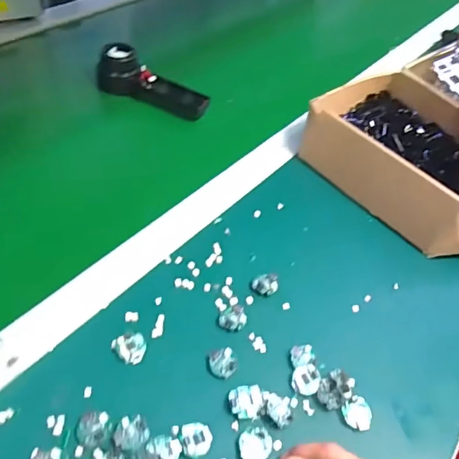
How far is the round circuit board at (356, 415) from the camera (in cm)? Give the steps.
Edge pixels: (356, 394), (356, 430)
True span ≈ 3.0 cm
Span in the image = 430 - 394 = 36 px
Focal length ≈ 470 px
Distance = focal length * true span / span in the image = 470 * 3.0 / 36 = 39.2 cm
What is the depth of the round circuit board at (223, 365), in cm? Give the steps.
Edge pixels: (224, 347), (224, 379)
True span ≈ 2.7 cm
Span in the image = 379 - 347 = 32 px
Distance = focal length * true span / span in the image = 470 * 2.7 / 32 = 39.7 cm
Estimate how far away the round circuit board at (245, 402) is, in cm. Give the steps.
Edge pixels: (227, 400), (264, 400)
True span ≈ 2.9 cm
Span in the image = 264 - 227 = 37 px
Distance = focal length * true span / span in the image = 470 * 2.9 / 37 = 36.8 cm
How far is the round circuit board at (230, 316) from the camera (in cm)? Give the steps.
Edge pixels: (217, 318), (247, 318)
True span ≈ 2.7 cm
Span in the image = 247 - 217 = 30 px
Distance = focal length * true span / span in the image = 470 * 2.7 / 30 = 42.3 cm
